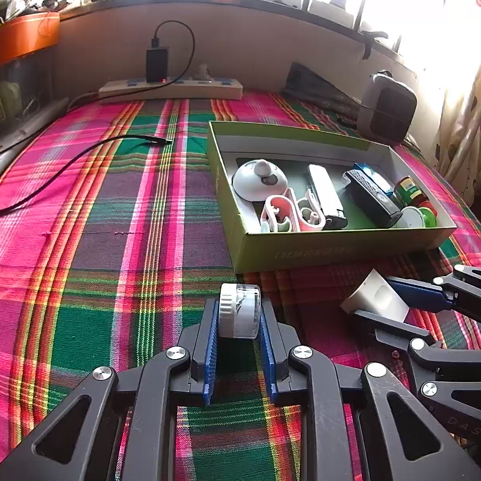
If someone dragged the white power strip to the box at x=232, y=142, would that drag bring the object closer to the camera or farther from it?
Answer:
closer
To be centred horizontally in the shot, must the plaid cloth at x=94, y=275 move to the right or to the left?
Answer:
right
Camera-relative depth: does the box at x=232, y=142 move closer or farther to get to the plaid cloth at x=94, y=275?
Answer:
closer
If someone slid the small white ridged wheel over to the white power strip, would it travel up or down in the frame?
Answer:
up
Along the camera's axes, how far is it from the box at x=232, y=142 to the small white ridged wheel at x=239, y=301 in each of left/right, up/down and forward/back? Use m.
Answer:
right by 0.005; down by 0.129; back by 0.122
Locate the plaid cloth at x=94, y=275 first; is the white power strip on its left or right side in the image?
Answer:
right
